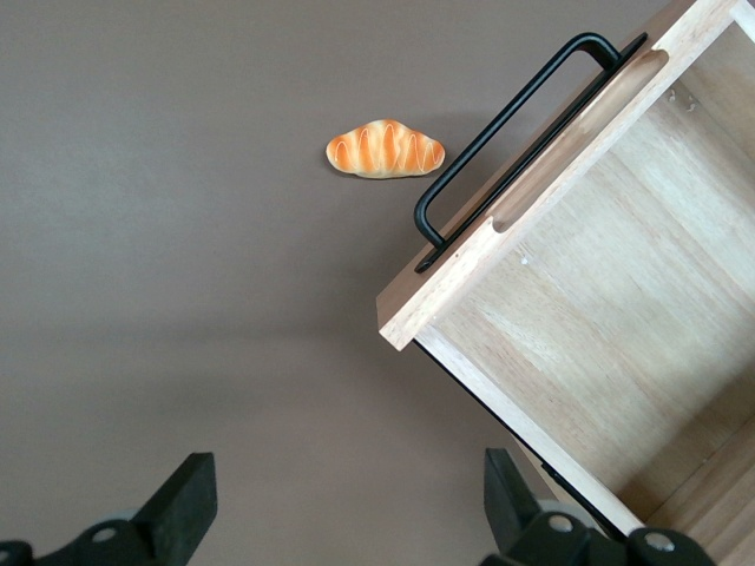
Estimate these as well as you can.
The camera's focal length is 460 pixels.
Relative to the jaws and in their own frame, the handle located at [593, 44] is 14.6 cm right, 18.3 cm up and 15.1 cm forward.
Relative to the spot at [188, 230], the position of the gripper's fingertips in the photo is lower.
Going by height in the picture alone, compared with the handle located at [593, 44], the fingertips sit lower.
